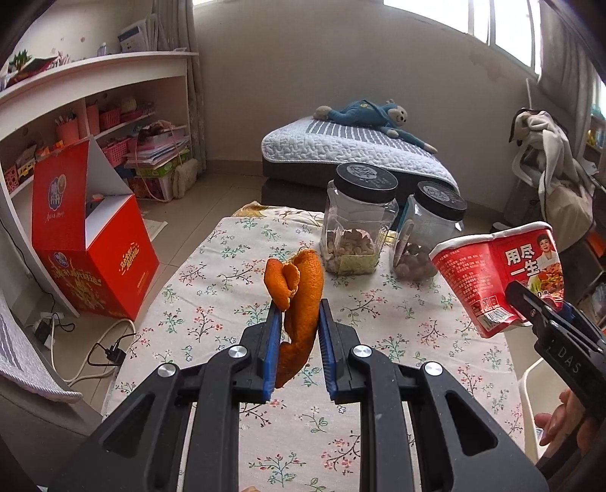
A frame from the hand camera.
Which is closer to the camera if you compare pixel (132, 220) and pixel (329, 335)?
pixel (329, 335)
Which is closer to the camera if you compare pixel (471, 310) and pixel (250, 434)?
pixel (471, 310)
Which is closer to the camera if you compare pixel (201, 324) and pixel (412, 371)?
pixel (412, 371)
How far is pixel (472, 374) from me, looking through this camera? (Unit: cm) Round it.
24 centimeters
